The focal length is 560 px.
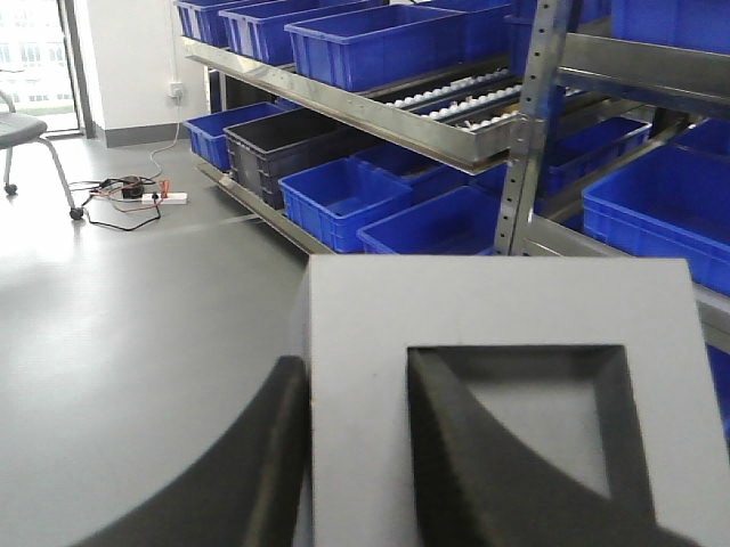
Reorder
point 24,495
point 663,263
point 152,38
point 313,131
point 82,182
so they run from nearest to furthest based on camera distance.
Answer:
point 663,263 < point 24,495 < point 313,131 < point 82,182 < point 152,38

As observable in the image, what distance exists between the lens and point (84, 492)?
1.29 metres

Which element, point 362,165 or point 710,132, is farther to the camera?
point 362,165

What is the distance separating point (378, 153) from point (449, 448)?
2182mm

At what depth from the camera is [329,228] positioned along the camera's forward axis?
6.157 ft

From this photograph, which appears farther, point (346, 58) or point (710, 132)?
point (346, 58)

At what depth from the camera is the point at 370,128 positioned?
1591 millimetres

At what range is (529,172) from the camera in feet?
4.35

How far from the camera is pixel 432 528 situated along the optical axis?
3.81 inches

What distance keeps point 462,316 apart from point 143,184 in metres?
3.00

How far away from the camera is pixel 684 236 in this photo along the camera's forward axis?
1049 mm

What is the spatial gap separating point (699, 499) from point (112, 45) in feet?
12.03

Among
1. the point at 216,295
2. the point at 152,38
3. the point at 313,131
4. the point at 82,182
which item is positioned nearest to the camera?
the point at 216,295

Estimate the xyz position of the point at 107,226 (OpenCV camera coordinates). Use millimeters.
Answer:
(-1085, -99, 2512)

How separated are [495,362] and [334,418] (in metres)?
0.04

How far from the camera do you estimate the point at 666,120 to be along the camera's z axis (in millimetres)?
1566

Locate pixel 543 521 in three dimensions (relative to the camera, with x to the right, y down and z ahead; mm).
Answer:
(21, 30, 61)

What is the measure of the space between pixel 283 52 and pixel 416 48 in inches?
20.92

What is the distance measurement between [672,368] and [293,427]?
0.09 meters

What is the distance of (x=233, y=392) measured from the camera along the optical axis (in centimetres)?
160.4

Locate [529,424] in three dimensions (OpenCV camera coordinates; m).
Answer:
(0.041, 0.041, 0.131)

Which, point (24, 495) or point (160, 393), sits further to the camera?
point (160, 393)

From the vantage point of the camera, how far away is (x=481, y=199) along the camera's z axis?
1916mm
